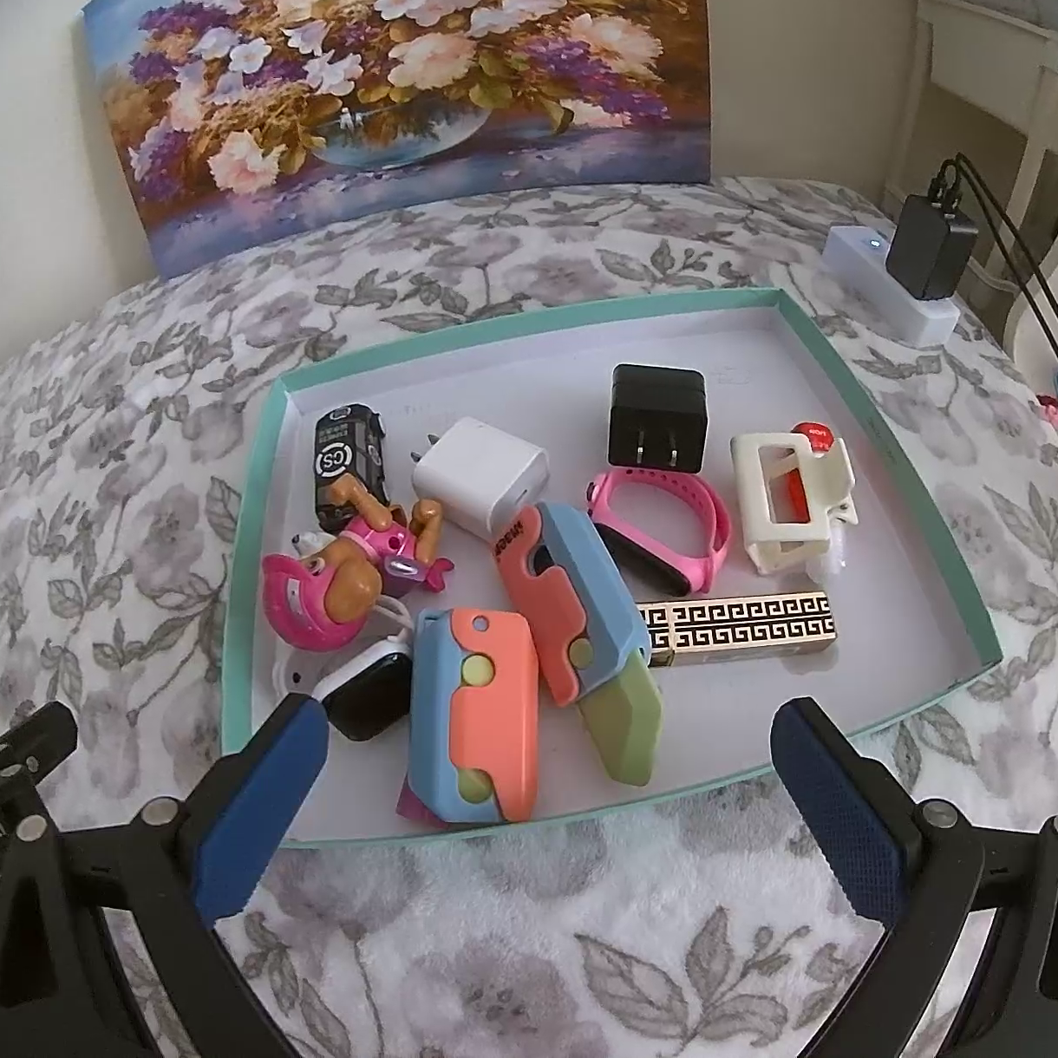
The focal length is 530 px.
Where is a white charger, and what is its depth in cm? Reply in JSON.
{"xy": [484, 473], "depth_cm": 21.0}
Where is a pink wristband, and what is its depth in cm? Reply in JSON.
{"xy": [682, 574], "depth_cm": 19.0}
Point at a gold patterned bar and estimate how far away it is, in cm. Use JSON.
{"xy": [787, 621], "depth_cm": 17.9}
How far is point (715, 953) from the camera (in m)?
0.137
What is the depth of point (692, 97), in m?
0.338
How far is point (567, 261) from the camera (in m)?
0.337
